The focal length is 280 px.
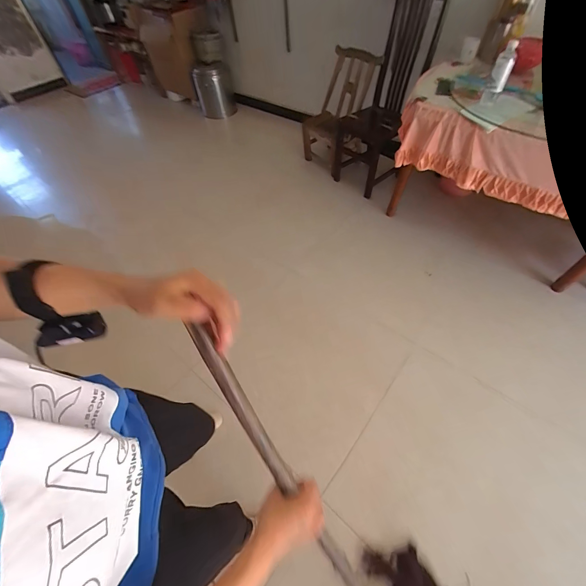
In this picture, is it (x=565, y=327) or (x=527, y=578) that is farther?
(x=565, y=327)

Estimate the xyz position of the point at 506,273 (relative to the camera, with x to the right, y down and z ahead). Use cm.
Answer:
(122.2, -11.2, 158.5)

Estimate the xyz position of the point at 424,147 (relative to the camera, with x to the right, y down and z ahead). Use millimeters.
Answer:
(624, -689, 1310)

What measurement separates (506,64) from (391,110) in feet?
2.921

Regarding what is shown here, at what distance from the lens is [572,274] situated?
1.418 meters

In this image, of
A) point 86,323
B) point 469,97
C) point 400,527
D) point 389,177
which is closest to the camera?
point 86,323

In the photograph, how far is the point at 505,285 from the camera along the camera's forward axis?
1.545 meters

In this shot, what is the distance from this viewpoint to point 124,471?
0.306 metres

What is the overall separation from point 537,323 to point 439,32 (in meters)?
1.613

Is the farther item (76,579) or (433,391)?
(433,391)

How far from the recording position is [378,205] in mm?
1986

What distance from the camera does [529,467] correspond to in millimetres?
1098

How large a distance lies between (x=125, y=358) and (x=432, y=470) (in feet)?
4.542

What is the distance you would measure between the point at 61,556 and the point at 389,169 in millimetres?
2096

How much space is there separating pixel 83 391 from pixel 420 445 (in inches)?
53.23

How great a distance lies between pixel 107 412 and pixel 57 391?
0.097m

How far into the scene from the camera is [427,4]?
1401 mm

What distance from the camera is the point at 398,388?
1358 mm

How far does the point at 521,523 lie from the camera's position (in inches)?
38.42

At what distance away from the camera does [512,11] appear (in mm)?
1303

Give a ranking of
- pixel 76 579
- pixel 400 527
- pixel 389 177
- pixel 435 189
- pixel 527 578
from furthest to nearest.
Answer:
pixel 389 177 > pixel 435 189 > pixel 400 527 > pixel 527 578 > pixel 76 579

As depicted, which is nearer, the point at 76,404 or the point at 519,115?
the point at 76,404

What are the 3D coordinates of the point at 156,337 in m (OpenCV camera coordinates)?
(-0.604, 0.195, 1.246)
